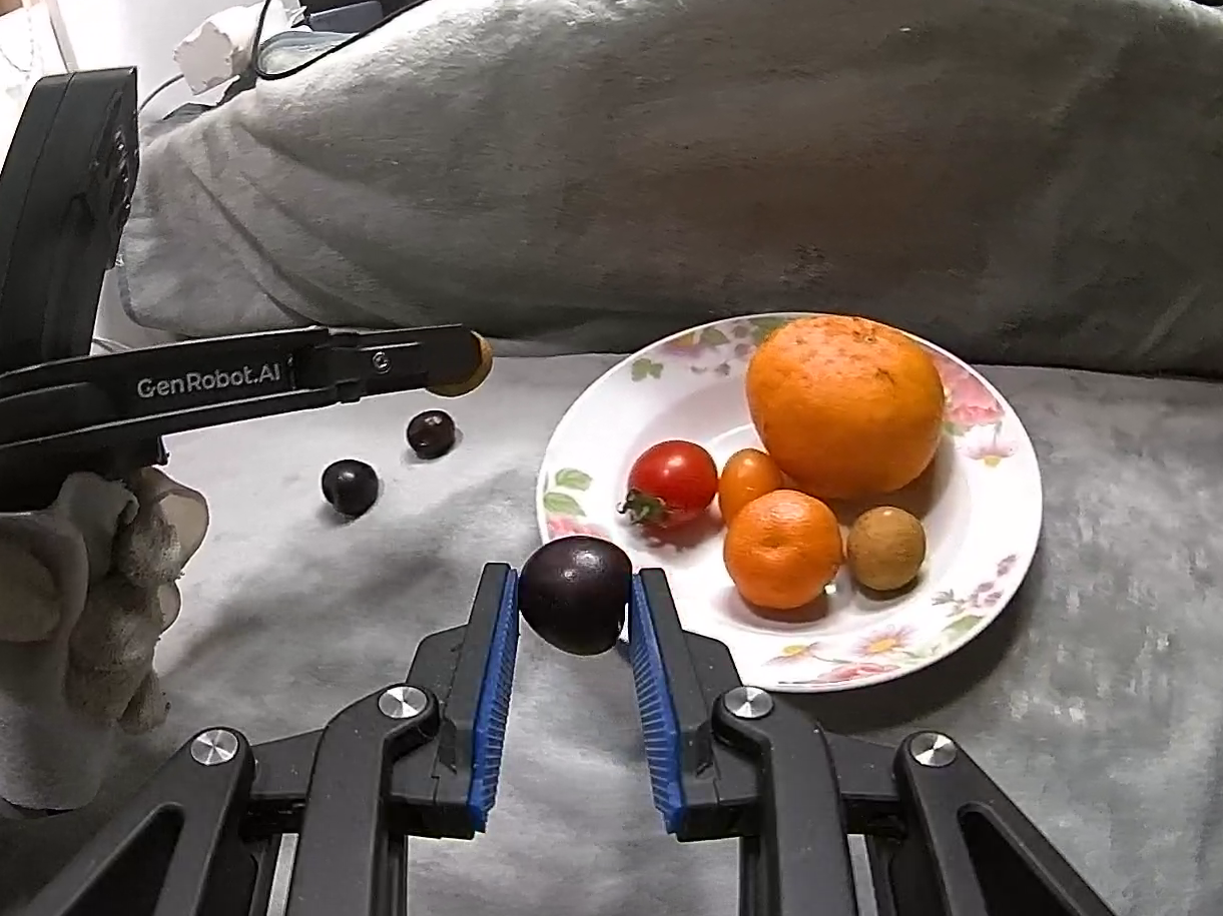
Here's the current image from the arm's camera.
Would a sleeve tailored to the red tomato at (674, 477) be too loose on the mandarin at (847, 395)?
No
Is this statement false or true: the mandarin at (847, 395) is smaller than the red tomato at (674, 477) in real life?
False
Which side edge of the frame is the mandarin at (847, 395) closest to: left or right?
Right
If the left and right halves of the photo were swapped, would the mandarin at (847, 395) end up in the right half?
No
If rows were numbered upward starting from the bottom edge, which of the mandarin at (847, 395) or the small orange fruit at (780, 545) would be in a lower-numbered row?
The small orange fruit
